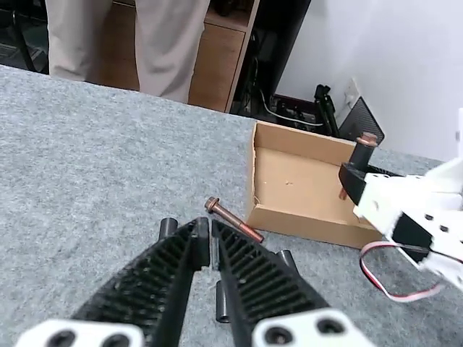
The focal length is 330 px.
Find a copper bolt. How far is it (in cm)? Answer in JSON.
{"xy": [213, 206], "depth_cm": 36.3}
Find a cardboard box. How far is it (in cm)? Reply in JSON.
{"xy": [294, 187], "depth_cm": 42.0}
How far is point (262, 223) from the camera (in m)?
0.355
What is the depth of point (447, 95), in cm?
82.1
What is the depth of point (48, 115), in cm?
44.3
